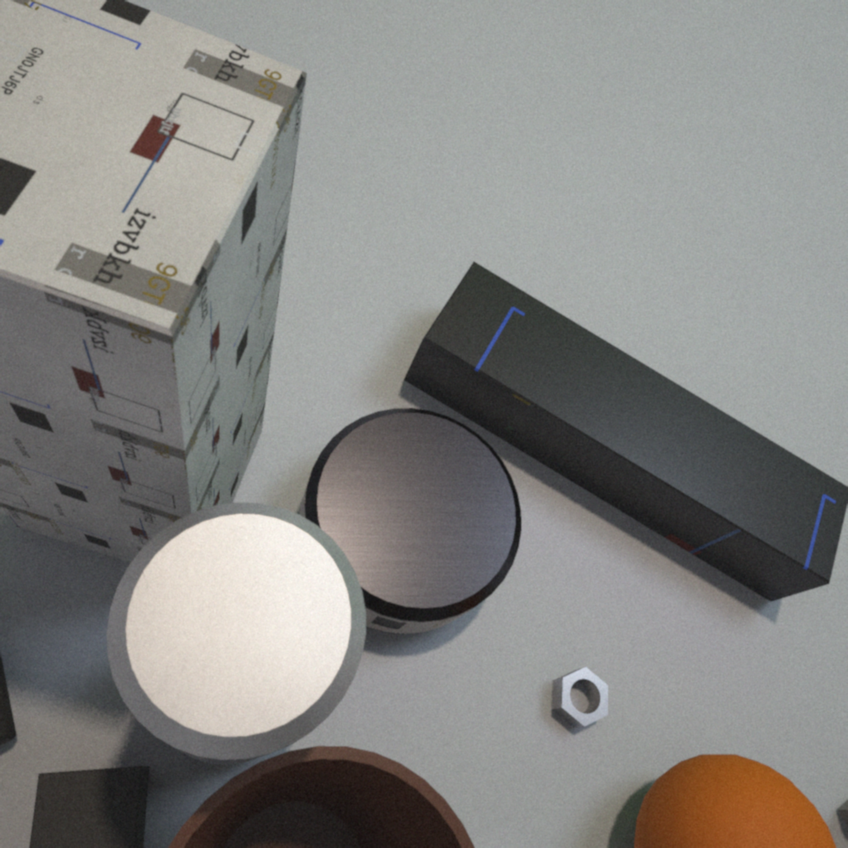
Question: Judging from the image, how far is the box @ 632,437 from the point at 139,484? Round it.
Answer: Taking depth into account, the box @ 632,437 and the point at 139,484 are 20cm apart.

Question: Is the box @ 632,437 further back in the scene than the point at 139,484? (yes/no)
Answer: Yes.

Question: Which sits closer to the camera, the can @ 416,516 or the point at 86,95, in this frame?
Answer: Between the can @ 416,516 and the point at 86,95, the lens is nearest to the point at 86,95.

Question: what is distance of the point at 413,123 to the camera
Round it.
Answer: The distance from the camera to the point at 413,123 is 41cm.

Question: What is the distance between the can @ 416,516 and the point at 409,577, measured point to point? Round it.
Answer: As the crow flies, the can @ 416,516 to the point at 409,577 is 2cm.

